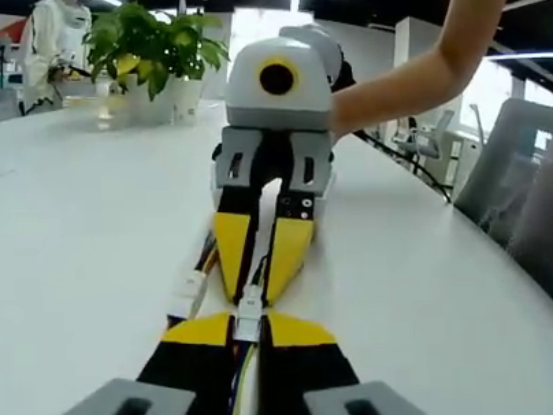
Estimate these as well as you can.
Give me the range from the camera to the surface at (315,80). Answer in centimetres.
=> 17.9
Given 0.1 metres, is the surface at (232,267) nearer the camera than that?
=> Nope
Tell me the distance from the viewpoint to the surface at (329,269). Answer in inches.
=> 7.3
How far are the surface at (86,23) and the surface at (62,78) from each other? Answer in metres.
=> 0.394
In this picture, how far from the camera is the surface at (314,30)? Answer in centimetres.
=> 18.8
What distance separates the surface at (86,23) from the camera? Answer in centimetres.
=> 101.7
